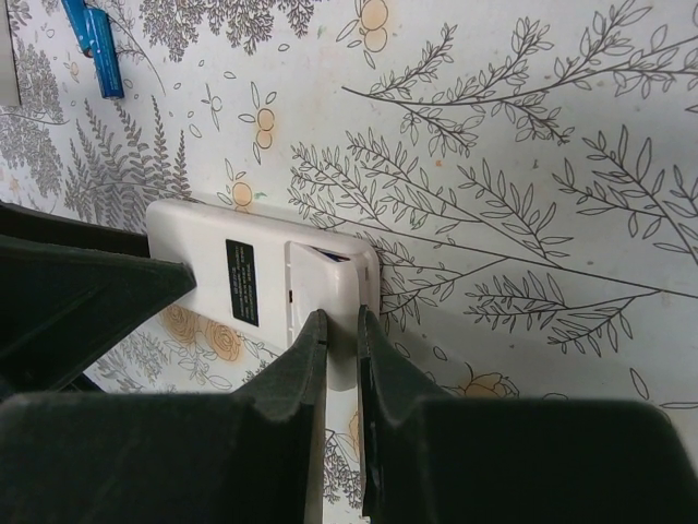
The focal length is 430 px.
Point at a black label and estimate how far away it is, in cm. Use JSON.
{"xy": [241, 253], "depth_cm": 17.7}
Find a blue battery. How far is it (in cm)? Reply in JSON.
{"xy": [103, 49], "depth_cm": 22.0}
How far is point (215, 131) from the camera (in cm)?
19.6
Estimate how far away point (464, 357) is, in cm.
15.0
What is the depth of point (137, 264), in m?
0.181
